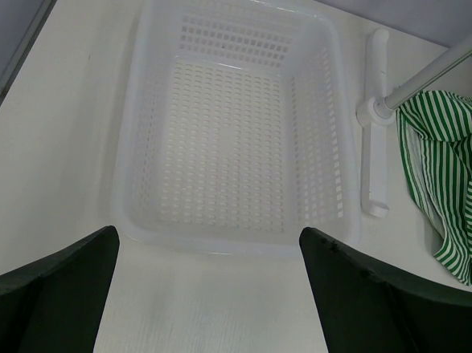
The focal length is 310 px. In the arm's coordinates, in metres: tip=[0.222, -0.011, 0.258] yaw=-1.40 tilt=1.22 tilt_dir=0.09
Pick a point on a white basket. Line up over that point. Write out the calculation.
White basket: at (235, 160)
Where the gripper would land: (171, 279)
Gap right in the image ≈ 0.081 m
Gap up in the image ≈ 0.167 m
Image right, in the arm's axes = (cos(yaw), sin(yaw)) = (cos(-1.40), sin(-1.40)) = (0.170, -0.985)
Image up, in the arm's axes = (-sin(yaw), cos(yaw)) = (0.985, 0.170)
Move = gap right × image right + gap up × image up = 0.081 × (0.170, -0.985) + 0.167 × (0.985, 0.170) = (0.178, -0.051) m
Target = tip + move = (0.222, -0.011) + (0.178, -0.051) = (0.400, -0.062) m
Distance to move = √(0.178² + (-0.051)²) = 0.185 m
Lined up before moving (within 0.02 m)? 0.185 ≥ 0.02, so no
